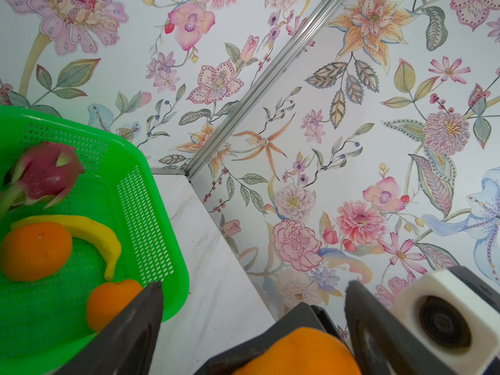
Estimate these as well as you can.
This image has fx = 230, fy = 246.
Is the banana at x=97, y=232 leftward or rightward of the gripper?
left
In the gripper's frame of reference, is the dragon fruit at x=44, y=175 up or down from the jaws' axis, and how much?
down: 8.7cm
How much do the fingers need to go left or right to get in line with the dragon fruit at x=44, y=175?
left: 32.8cm
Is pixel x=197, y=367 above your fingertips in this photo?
no
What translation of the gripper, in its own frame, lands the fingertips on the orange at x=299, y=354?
right: 1.8cm, then down: 1.5cm, then back: 1.2cm
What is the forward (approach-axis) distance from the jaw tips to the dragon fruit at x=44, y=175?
25.9cm
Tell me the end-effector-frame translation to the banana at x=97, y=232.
left: 27.1cm, then down: 19.0cm, then forward: 25.2cm
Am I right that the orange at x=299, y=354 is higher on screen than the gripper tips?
no
